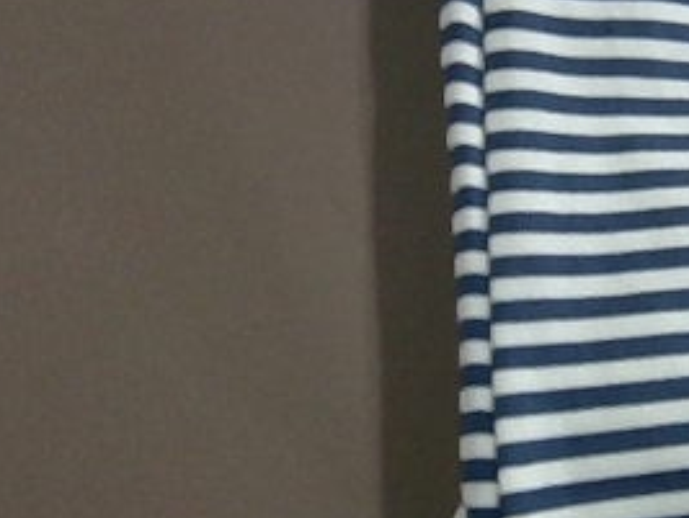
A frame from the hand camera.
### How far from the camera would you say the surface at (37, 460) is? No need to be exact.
0.18 m

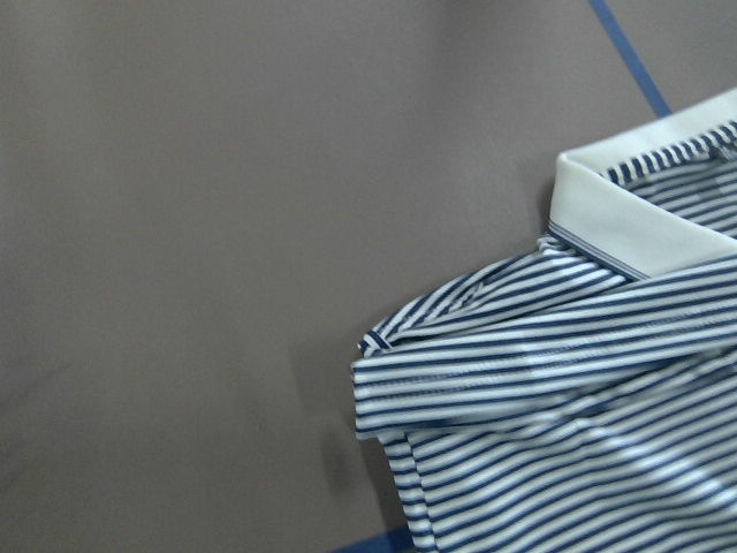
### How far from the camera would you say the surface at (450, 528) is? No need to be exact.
0.23 m

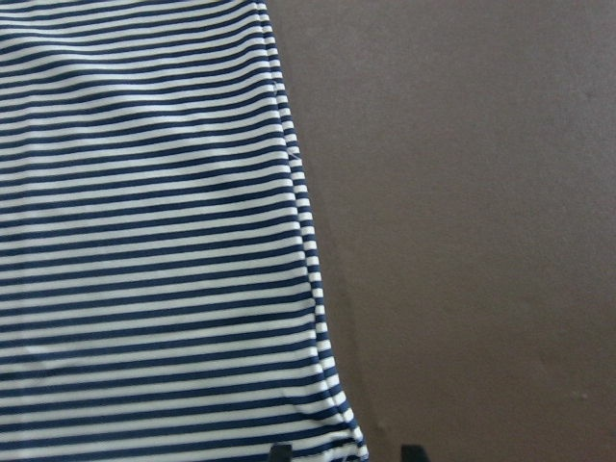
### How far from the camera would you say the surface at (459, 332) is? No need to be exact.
0.17 m

